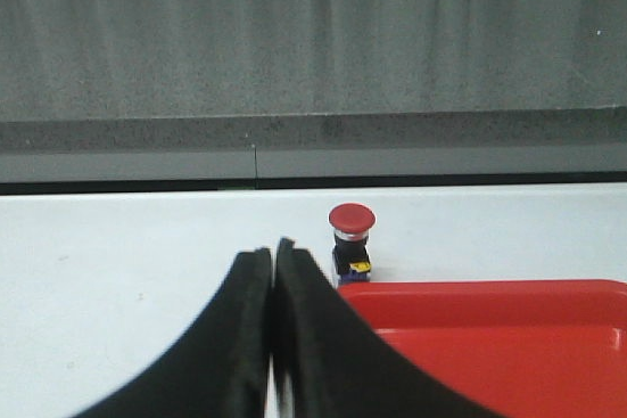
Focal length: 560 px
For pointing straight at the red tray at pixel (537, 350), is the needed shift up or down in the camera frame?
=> Down
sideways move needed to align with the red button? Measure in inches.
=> 2.7 in to the right
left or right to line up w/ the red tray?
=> Right
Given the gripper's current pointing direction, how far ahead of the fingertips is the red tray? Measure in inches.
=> 9.9 in
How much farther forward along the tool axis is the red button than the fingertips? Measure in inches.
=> 12.7 in
